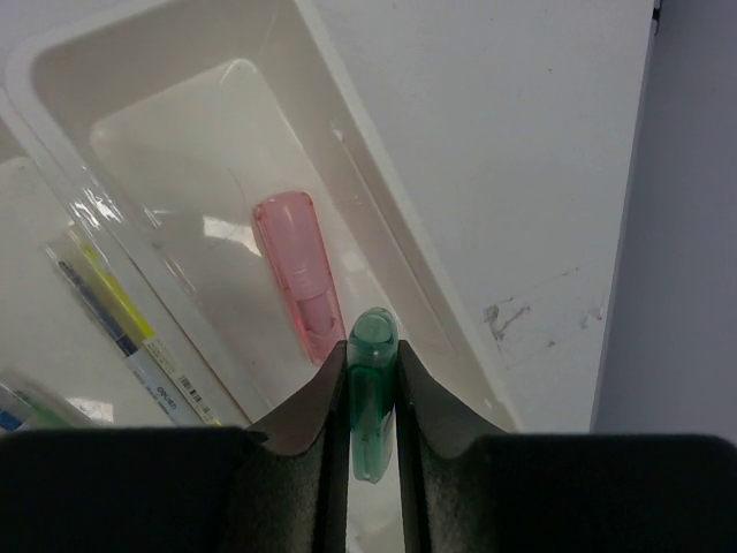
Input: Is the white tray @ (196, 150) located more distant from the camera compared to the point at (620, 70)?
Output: Nope.
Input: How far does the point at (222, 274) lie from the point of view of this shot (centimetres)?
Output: 20.8 centimetres.
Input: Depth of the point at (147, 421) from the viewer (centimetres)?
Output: 19.9 centimetres.
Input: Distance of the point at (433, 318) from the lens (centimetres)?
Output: 21.2 centimetres.
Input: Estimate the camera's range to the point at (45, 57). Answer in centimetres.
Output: 12.7 centimetres.
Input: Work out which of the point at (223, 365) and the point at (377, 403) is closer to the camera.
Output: The point at (377, 403).
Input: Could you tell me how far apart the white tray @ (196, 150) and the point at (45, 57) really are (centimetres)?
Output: 7.2 centimetres.
